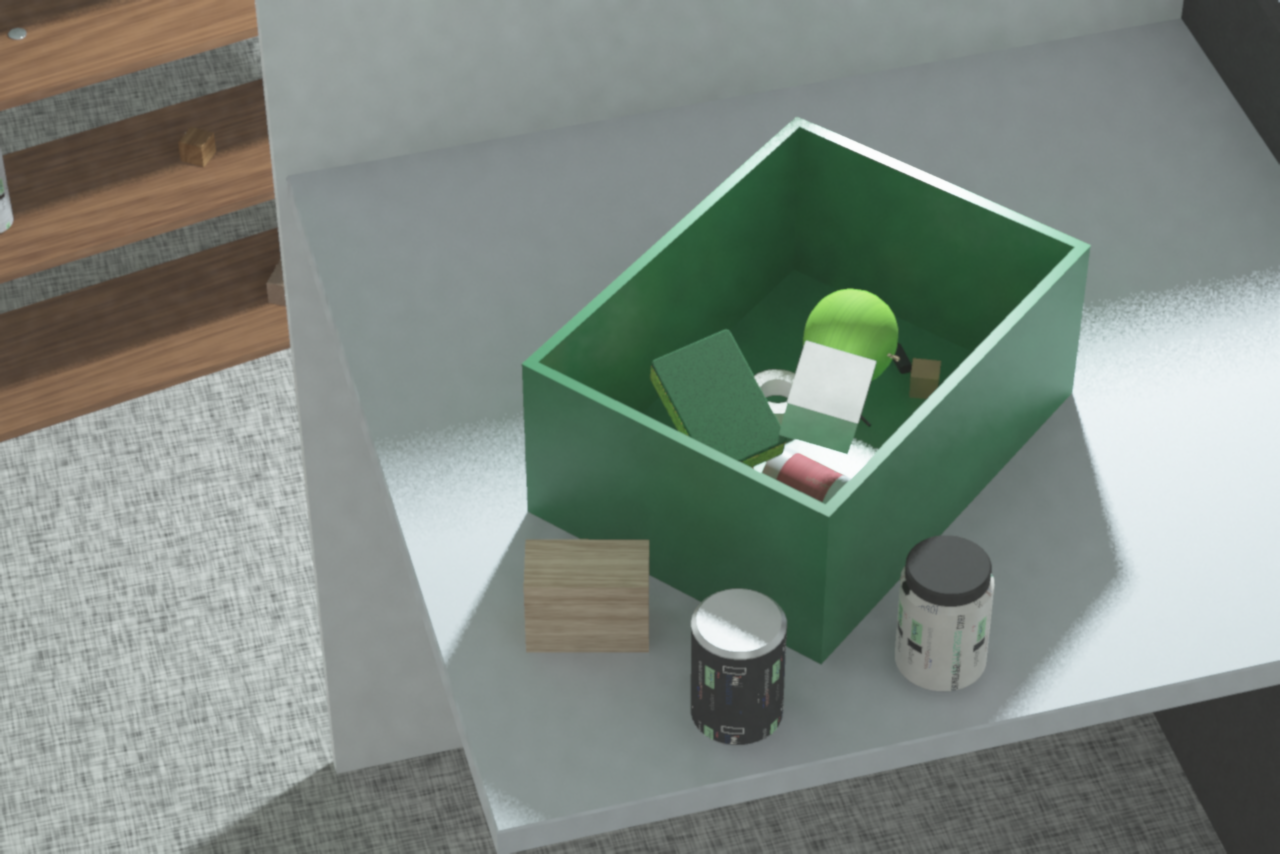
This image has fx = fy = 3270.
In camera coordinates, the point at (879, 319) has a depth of 269 cm.
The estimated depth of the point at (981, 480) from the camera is 278 cm.
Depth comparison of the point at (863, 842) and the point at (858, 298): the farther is the point at (863, 842).
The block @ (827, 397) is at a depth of 264 cm.
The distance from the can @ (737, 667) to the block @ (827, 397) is 25 cm.
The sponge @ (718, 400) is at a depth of 270 cm.
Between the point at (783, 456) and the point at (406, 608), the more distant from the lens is the point at (406, 608).
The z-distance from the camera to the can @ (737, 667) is 252 cm.
